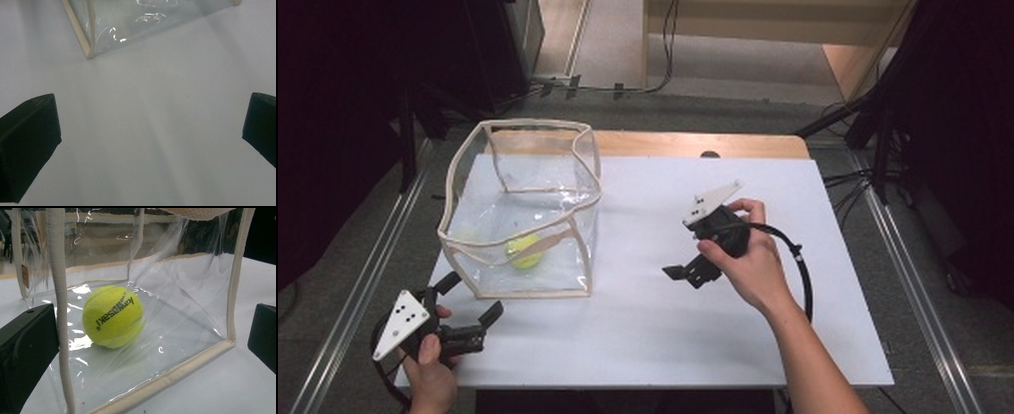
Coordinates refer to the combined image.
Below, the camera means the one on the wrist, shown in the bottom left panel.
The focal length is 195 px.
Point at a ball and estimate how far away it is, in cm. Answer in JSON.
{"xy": [114, 317], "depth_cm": 18.7}
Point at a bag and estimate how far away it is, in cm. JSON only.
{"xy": [193, 289], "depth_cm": 39.6}
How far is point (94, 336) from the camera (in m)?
0.197
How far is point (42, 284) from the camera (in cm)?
33.8
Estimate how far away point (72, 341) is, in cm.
23.3
